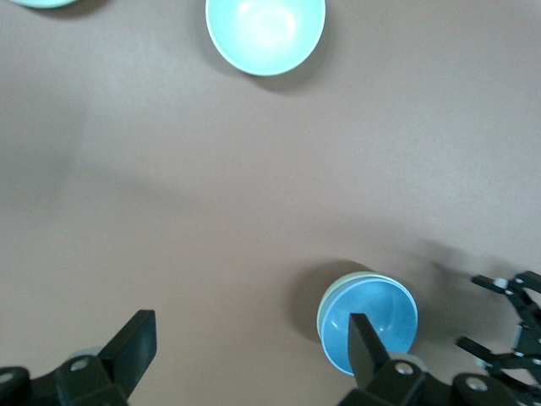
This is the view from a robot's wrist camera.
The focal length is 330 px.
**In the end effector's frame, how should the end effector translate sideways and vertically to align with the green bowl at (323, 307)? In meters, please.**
right: 0.075 meters, down: 0.091 meters

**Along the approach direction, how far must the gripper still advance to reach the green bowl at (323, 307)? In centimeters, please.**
25.3 centimeters

